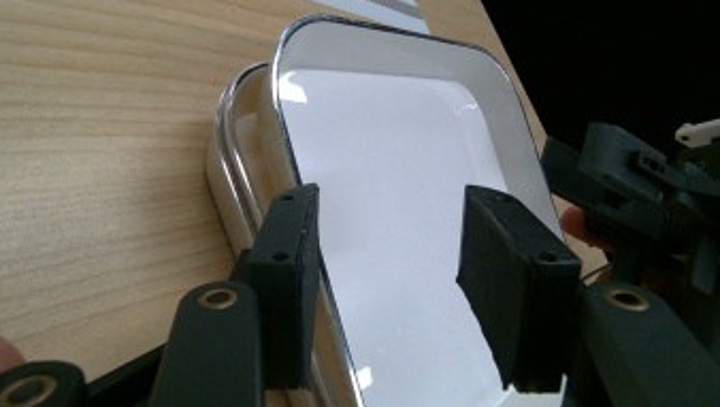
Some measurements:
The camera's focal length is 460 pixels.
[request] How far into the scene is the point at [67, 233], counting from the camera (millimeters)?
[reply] 107 mm
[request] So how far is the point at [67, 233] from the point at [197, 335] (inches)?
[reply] 3 in
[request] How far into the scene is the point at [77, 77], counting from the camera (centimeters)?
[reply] 12 cm
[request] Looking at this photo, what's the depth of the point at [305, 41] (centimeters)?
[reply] 14 cm
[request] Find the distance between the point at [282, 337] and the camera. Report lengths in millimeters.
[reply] 74 mm
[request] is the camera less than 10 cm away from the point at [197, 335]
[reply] yes
